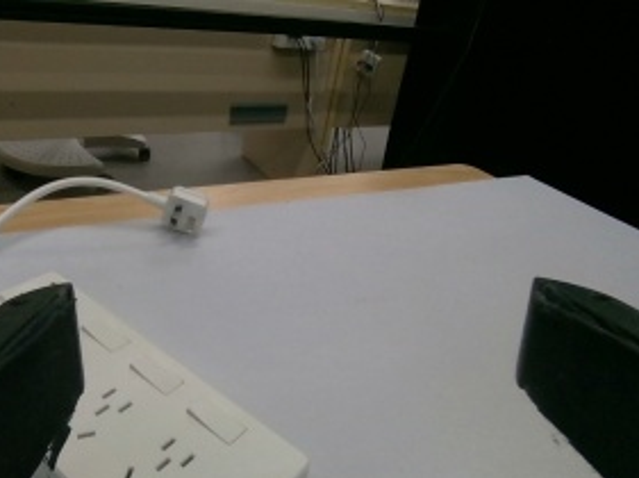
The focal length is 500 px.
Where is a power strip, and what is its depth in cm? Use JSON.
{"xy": [176, 472], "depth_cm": 22.1}
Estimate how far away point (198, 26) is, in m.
1.085
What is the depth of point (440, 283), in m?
0.427
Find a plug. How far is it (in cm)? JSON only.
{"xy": [185, 208], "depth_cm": 42.6}
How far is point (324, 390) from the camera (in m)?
0.307
